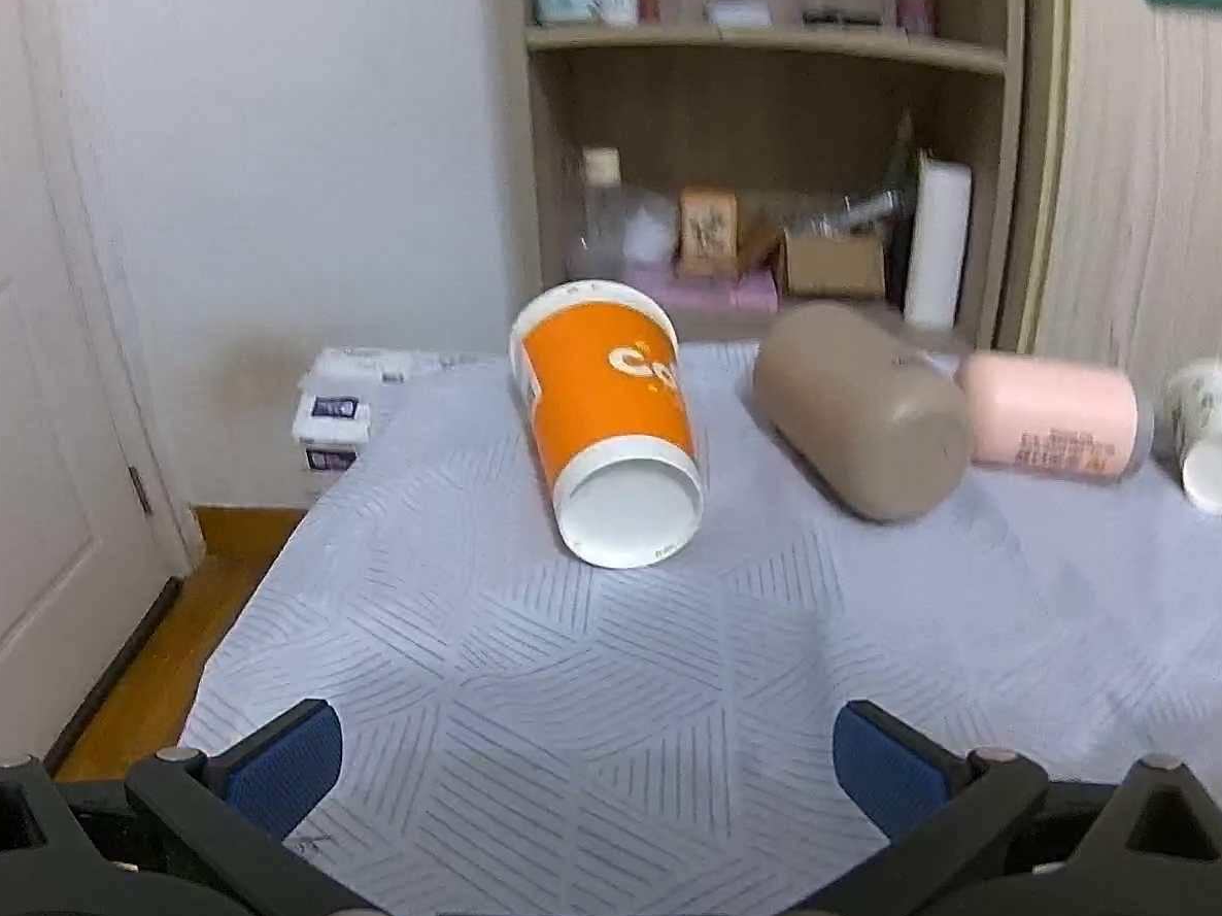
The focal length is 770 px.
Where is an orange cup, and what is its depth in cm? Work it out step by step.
Position in the image: (596, 349)
Edges: (534, 437), (686, 410)
Apparent size = sqrt((686 - 534)^2 + (437 - 410)^2) = 154 px
Actual size: about 6.6 cm
Distance from the camera = focal length * actual size / apparent size = 770 * 6.6 / 154 = 33.0 cm
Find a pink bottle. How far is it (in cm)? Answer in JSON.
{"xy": [1042, 414], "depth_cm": 34.2}
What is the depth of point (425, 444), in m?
0.404
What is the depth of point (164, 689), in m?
1.219
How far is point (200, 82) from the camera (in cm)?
96.0
